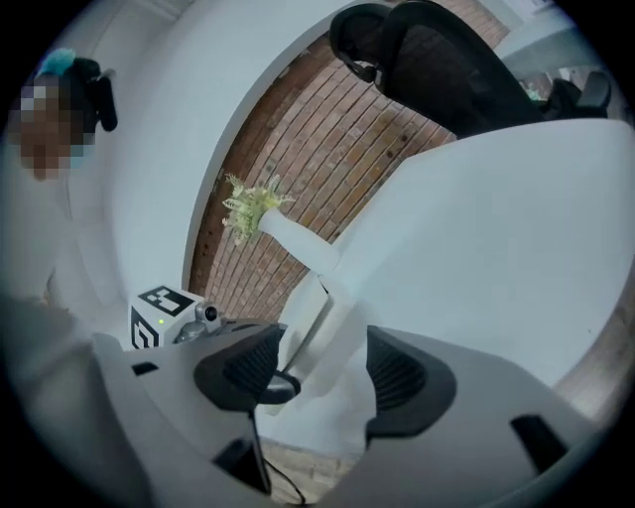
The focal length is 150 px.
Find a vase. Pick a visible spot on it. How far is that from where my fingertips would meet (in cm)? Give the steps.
Where the fingertips would meet: at (310, 322), depth ≈ 10.7 cm
Vase: at (301, 242), depth ≈ 39.7 cm
Forward = object depth − fingertip depth = 39.7 − 10.7 = 29.0 cm
Right of the fingertips ≈ -4.3 cm
Down from the fingertips ≈ -7.8 cm
Distance = √(forward² + right² + down²) = √(29.0² + (-4.3)² + (-7.8)²) = 30.3 cm
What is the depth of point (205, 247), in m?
0.90
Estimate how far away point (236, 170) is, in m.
0.68
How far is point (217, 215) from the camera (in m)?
0.79
